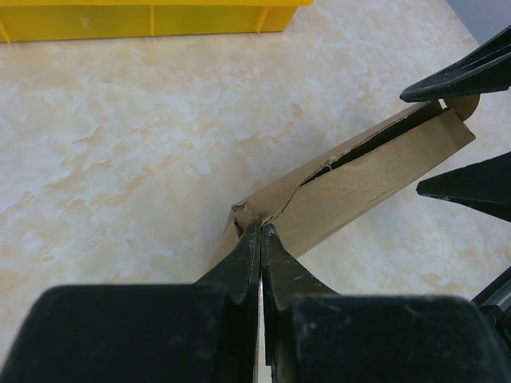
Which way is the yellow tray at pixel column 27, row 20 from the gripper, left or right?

Left.

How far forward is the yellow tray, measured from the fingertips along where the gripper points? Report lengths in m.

Approximately 0.199 m.

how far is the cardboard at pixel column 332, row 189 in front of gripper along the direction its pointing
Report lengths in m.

Approximately 0.029 m.

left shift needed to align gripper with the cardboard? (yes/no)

No.

